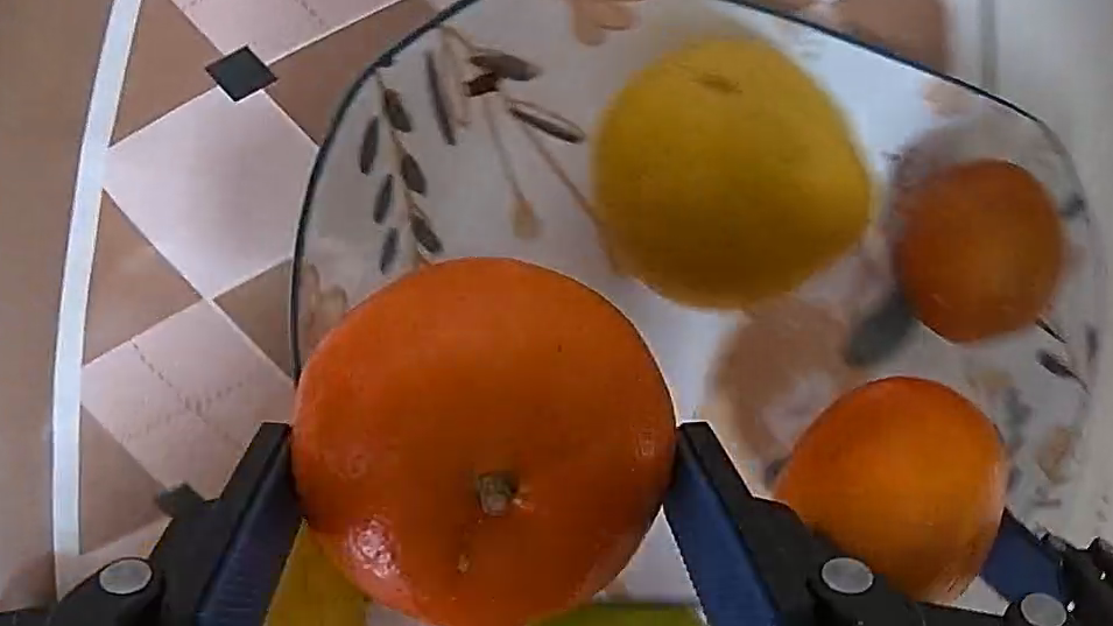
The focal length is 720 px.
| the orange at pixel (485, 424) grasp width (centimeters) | 5.8 |
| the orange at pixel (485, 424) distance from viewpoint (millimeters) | 96 |
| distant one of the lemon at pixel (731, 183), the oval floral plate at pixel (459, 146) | oval floral plate |
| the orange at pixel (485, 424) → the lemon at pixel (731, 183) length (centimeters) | 6.8 |
